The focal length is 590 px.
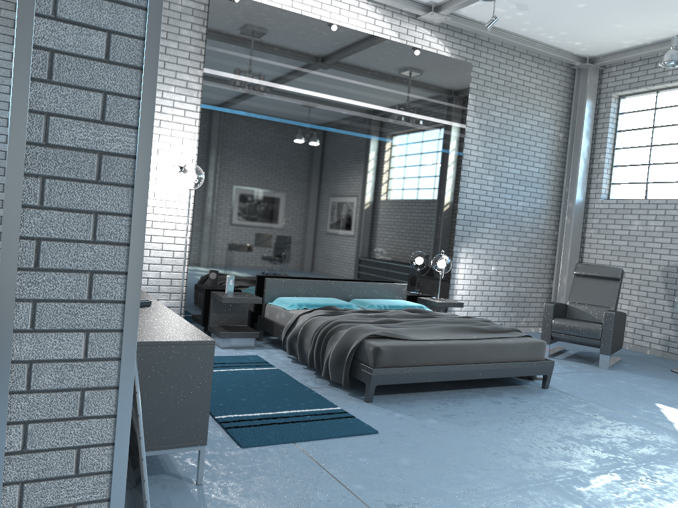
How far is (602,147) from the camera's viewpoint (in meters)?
8.38

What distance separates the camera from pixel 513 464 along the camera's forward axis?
334 cm

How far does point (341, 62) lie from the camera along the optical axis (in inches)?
258

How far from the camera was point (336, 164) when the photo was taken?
6.63 m

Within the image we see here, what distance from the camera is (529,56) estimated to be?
26.7 feet

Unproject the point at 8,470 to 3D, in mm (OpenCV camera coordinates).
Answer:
(-767, 504, 1364)

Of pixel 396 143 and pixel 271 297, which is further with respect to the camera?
pixel 396 143

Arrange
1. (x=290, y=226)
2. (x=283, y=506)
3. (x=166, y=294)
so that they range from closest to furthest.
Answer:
1. (x=283, y=506)
2. (x=166, y=294)
3. (x=290, y=226)

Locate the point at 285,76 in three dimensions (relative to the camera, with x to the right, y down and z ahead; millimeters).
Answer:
(-568, -1894, 6254)

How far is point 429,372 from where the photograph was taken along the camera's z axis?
4495 mm

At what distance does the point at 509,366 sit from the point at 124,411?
3996 mm

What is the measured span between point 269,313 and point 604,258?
16.4ft

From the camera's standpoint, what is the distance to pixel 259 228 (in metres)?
6.25

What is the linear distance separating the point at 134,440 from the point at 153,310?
1.68 metres

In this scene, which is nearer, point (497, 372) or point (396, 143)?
point (497, 372)

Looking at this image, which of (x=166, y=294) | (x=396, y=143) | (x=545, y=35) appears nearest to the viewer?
(x=166, y=294)

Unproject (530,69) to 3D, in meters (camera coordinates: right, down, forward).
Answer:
(2.66, -2.57, 8.16)

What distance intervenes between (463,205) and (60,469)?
22.5 ft

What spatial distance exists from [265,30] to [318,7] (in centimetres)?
80

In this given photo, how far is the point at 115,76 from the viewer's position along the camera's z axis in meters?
1.41

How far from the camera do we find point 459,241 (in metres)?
7.79

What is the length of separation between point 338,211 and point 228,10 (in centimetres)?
239

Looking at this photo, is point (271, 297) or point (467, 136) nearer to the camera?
point (271, 297)
